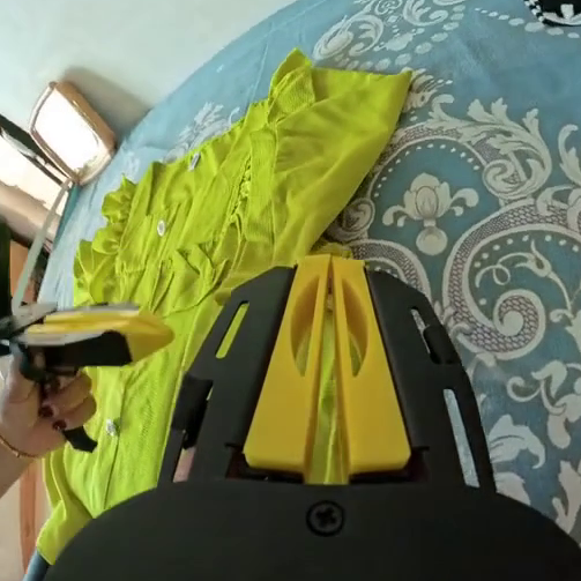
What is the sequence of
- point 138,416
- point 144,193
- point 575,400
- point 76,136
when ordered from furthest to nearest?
point 76,136, point 144,193, point 138,416, point 575,400

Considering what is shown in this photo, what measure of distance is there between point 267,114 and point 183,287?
244 mm

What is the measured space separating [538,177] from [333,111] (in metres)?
0.218

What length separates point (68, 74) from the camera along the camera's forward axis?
0.903 meters

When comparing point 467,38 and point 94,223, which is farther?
point 94,223

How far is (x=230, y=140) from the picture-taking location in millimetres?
470

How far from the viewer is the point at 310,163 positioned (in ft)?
0.959

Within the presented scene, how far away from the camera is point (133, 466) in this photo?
329 millimetres

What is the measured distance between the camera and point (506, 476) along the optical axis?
12.7 centimetres

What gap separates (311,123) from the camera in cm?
31.2

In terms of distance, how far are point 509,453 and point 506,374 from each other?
42mm

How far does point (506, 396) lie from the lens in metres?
0.142

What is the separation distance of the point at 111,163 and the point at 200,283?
3.599 ft

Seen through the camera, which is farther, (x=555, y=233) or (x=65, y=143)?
(x=65, y=143)

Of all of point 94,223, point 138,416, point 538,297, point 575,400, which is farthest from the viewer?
point 94,223

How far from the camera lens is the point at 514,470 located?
0.125 m

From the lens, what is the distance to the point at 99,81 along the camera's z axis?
939 mm

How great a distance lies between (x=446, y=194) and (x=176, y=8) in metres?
0.960

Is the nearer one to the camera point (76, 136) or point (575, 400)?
point (575, 400)

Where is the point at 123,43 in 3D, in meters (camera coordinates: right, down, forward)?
(-0.567, -0.773, 0.788)

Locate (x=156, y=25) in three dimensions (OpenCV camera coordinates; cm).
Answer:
(-42.4, -76.6, 72.7)

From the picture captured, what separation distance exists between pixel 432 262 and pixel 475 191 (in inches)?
2.40

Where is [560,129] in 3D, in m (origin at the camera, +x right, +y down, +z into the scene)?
(0.190, -0.113, 0.161)
